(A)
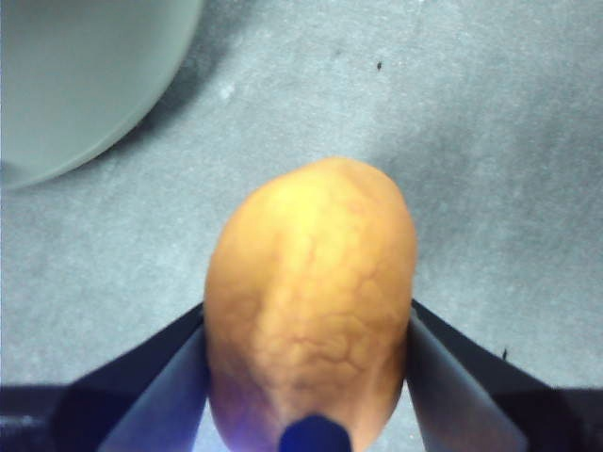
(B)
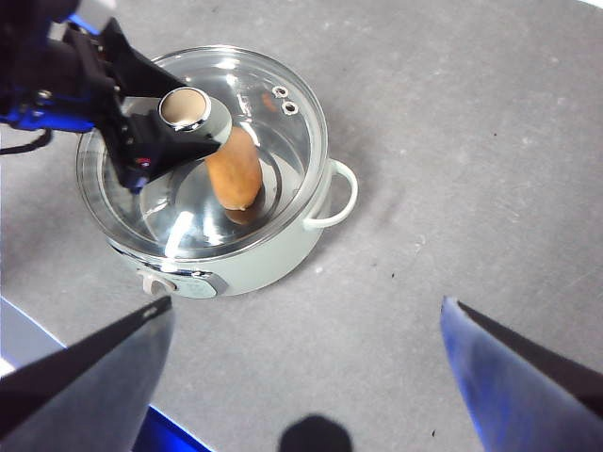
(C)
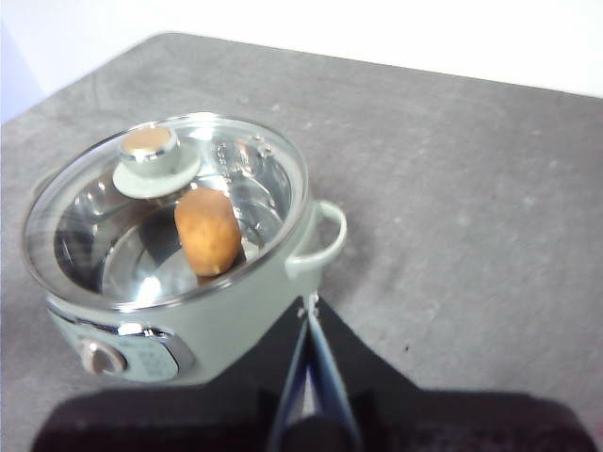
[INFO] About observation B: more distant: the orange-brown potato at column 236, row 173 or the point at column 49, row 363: orange-brown potato at column 236, row 173
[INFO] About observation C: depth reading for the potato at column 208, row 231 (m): 0.376
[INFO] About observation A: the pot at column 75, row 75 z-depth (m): 0.173
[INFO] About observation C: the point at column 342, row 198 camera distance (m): 0.550
